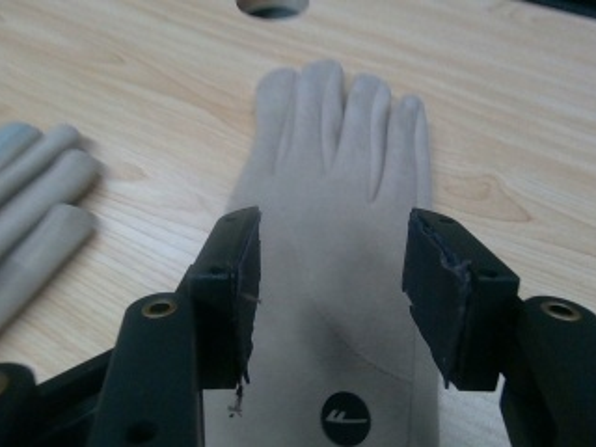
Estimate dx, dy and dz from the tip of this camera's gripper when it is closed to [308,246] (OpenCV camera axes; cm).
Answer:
(-0.4, 0.0, 3.5)

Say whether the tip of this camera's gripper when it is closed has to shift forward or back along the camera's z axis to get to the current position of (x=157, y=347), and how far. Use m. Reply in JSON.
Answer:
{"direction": "back", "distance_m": 0.052}

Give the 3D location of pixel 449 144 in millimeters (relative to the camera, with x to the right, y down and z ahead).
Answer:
(75, -39, 202)

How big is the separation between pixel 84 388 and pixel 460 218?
0.514 feet

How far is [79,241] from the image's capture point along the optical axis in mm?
162

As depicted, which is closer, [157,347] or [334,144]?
[157,347]

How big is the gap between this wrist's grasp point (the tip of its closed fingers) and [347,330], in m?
0.034

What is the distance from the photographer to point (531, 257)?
6.56 inches

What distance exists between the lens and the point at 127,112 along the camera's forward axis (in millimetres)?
209

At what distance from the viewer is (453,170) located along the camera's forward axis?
0.192m

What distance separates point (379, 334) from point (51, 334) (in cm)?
11.6

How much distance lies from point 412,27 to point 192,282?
24.9 centimetres

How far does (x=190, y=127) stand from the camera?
204 mm

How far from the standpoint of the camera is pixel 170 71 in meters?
0.228

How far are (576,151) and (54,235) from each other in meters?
0.240

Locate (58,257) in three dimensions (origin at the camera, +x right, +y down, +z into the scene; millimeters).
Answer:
(-92, 13, 153)

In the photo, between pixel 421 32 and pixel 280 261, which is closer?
pixel 280 261

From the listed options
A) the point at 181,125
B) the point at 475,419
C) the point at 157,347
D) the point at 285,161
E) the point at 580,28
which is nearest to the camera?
the point at 157,347

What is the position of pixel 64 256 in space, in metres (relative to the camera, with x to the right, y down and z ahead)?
(-0.091, 0.013, 0.156)

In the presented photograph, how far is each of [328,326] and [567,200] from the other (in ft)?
0.430

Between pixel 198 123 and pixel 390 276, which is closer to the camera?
pixel 390 276

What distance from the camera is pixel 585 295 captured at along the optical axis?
0.158 metres

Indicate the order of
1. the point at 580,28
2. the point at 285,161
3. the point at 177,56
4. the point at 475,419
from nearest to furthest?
the point at 475,419
the point at 285,161
the point at 177,56
the point at 580,28

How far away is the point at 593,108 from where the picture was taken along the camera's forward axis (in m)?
0.220

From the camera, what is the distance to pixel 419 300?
8.8 centimetres

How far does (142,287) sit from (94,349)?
0.088 ft

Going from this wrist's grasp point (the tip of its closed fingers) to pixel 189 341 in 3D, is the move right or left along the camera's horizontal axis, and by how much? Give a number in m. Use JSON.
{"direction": "left", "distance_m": 0.024}
